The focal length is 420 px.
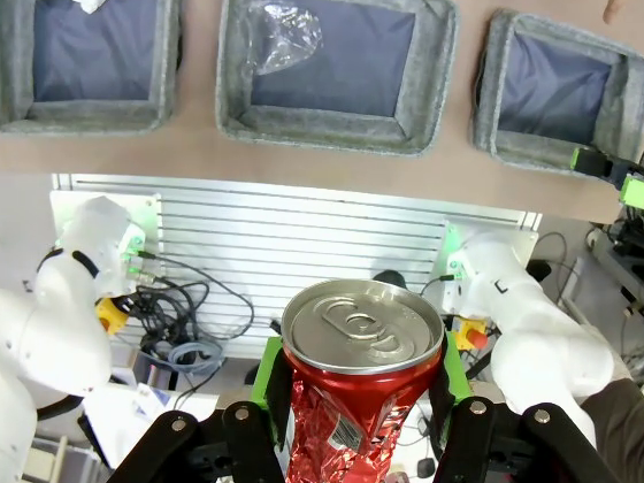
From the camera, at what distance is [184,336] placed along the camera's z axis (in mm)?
923

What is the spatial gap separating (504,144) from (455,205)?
24.4 centimetres

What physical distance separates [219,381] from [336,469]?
95.4 centimetres

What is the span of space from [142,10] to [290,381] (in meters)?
0.548

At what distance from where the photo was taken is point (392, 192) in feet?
2.121

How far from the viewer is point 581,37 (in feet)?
1.527

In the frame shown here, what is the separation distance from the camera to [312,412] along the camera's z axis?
0.429 ft

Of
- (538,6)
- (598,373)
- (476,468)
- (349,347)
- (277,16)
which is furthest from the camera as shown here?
(598,373)

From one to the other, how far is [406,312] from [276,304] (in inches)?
31.22

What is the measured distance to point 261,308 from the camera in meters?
0.910

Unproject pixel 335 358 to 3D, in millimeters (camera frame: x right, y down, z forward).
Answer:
(4, 34, 118)

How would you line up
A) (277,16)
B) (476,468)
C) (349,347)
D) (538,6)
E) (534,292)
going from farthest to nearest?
(534,292) → (538,6) → (277,16) → (349,347) → (476,468)

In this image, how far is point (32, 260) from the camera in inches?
62.70

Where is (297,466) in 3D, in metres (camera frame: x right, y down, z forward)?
(-0.010, 0.085, 0.143)

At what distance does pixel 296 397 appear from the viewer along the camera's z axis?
0.425 feet

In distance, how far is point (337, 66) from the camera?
21.18 inches

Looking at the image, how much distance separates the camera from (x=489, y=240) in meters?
0.839

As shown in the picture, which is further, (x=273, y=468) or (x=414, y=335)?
(x=414, y=335)

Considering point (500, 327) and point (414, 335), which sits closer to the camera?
point (414, 335)

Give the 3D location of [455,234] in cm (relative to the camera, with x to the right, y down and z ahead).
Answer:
(28.3, -1.6, 85.3)

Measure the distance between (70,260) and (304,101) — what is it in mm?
439

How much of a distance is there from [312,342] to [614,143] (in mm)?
694

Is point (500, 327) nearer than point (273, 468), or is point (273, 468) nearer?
point (273, 468)
